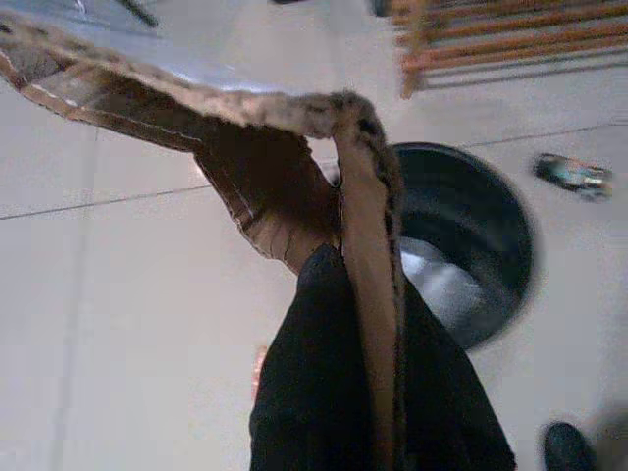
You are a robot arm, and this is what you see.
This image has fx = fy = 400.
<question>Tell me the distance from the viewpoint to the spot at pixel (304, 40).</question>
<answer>858 mm</answer>
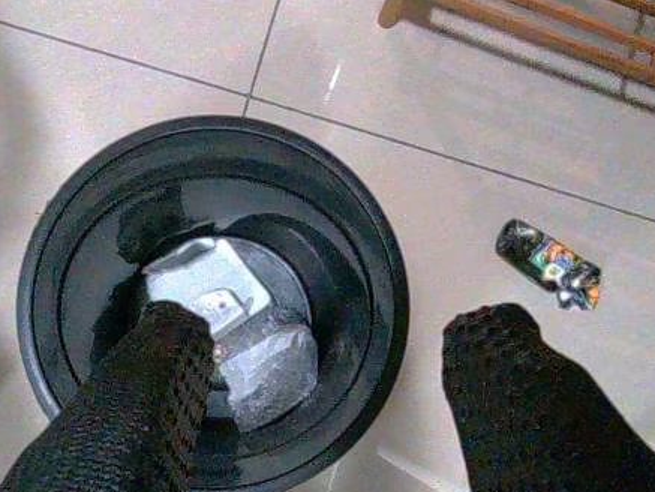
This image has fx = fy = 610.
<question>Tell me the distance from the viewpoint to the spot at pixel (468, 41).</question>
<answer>709 mm</answer>
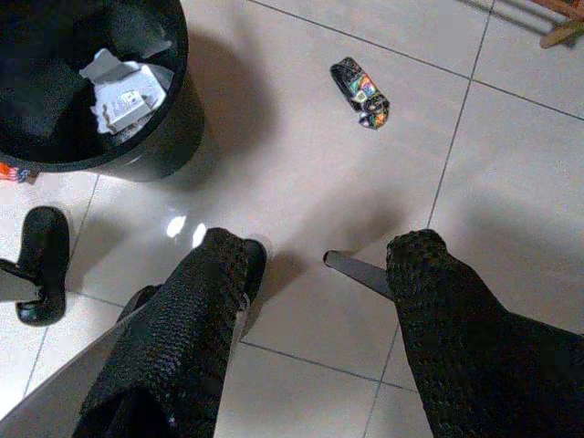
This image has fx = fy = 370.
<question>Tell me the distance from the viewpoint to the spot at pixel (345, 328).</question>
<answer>603 mm</answer>
